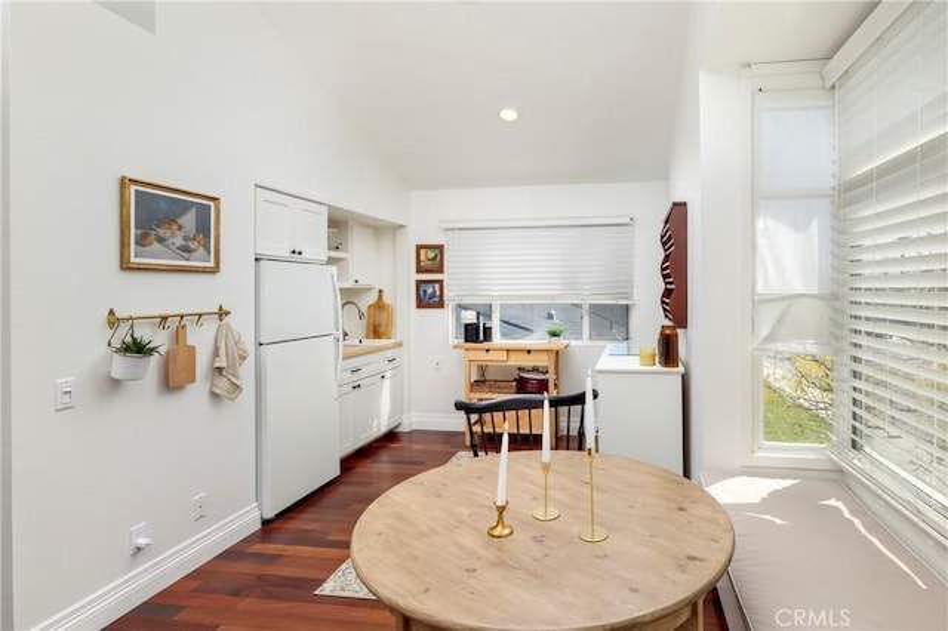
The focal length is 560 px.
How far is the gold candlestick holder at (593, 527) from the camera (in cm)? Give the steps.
Edges: (587, 448), (602, 542)
Real size ≈ 23.8 cm
Size in pixels = √((602 − 587)² + (542 − 448)²) = 95 px
Distance from the camera = focal length × real size / size in pixels = 560 × 23.8 / 95 = 140.3 cm
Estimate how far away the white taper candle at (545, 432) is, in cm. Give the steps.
Edges: (546, 392), (545, 463)
Real size ≈ 17.9 cm
Size in pixels = √((546 − 545)² + (463 − 392)²) = 71 px
Distance from the camera = focal length × real size / size in pixels = 560 × 17.9 / 71 = 141.2 cm
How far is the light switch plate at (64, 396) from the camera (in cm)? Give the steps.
Edges: (64, 378), (64, 410)
Real size ≈ 12.5 cm
Size in pixels = 410 − 378 = 32 px
Distance from the camera = focal length × real size / size in pixels = 560 × 12.5 / 32 = 218.8 cm
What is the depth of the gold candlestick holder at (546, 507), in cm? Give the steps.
Edges: (549, 463), (539, 521)
Real size ≈ 16.1 cm
Size in pixels = √((549 − 539)² + (521 − 463)²) = 59 px
Distance from the camera = focal length × real size / size in pixels = 560 × 16.1 / 59 = 152.8 cm
